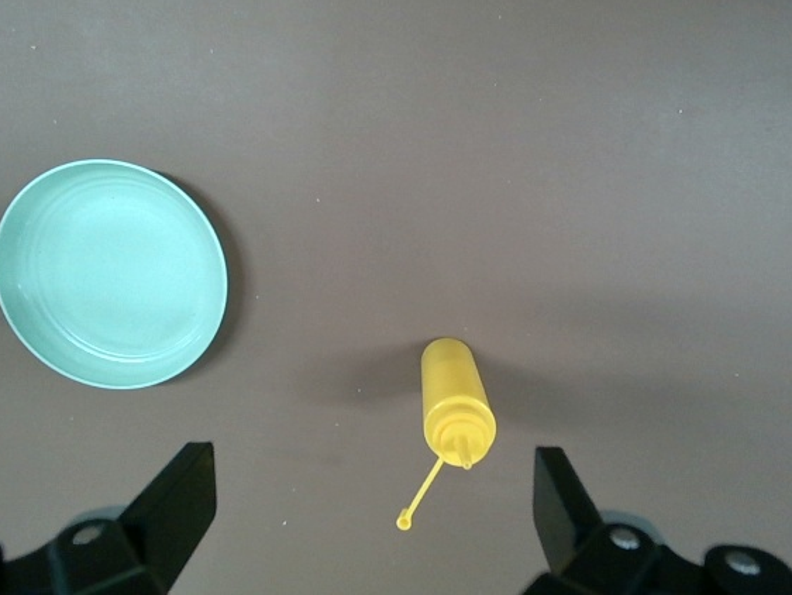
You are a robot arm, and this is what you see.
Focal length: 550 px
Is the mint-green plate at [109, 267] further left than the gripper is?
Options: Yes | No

Yes

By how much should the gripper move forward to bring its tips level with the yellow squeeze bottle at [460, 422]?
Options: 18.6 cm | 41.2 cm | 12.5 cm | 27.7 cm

18.6 cm

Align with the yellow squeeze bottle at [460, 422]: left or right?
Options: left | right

right

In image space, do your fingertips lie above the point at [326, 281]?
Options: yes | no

no

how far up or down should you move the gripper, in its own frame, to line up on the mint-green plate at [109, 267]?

Up: 1.6 cm.

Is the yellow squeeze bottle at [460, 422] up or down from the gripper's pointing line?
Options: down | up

down

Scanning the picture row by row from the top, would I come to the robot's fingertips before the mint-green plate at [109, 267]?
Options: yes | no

no

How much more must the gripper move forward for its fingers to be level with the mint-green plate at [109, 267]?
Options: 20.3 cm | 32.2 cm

32.2 cm

